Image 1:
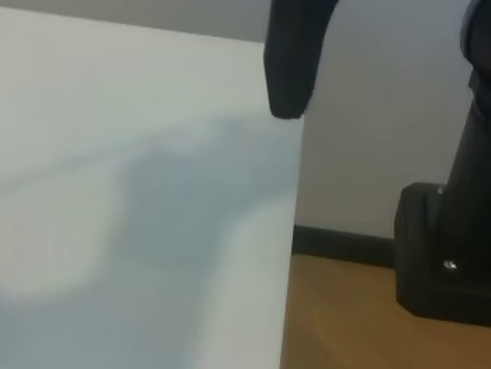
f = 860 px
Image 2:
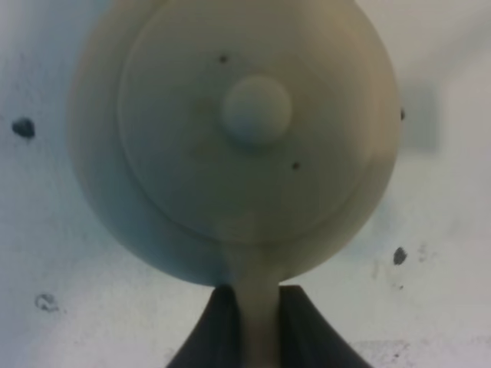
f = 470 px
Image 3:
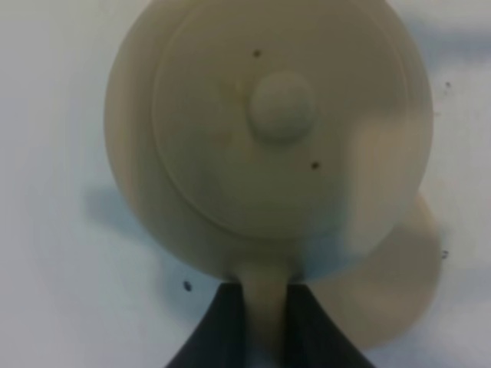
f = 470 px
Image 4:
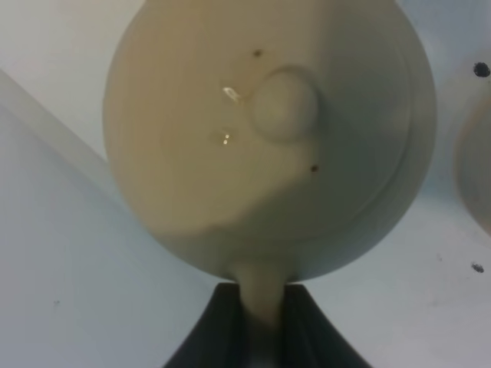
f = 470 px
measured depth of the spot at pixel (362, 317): 37 cm.
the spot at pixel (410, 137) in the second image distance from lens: 19 cm.
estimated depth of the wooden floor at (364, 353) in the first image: 144 cm.
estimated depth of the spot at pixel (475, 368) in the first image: 144 cm.
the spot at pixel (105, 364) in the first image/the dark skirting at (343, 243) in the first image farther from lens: The dark skirting at (343, 243) in the first image.
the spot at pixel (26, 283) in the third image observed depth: 34 cm.
